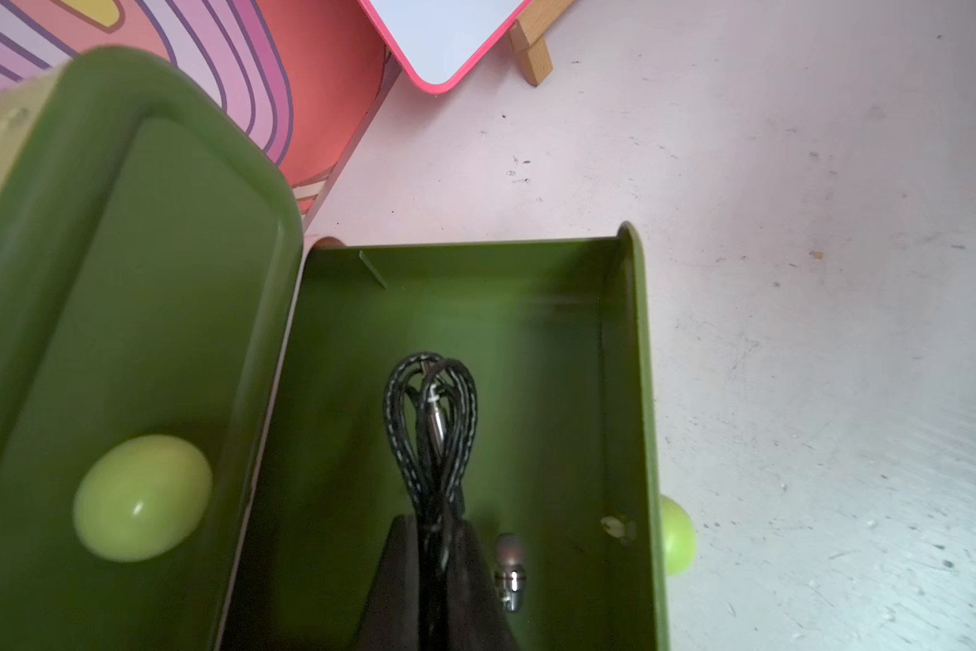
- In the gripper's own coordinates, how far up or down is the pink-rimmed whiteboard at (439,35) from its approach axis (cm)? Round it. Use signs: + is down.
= -14
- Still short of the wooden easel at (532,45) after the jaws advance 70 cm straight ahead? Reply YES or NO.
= NO
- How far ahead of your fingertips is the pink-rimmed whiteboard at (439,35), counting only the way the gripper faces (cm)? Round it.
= 27
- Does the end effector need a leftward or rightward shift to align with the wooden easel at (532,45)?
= right
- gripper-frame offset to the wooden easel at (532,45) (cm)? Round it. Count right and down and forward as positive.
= 7, -14, 30
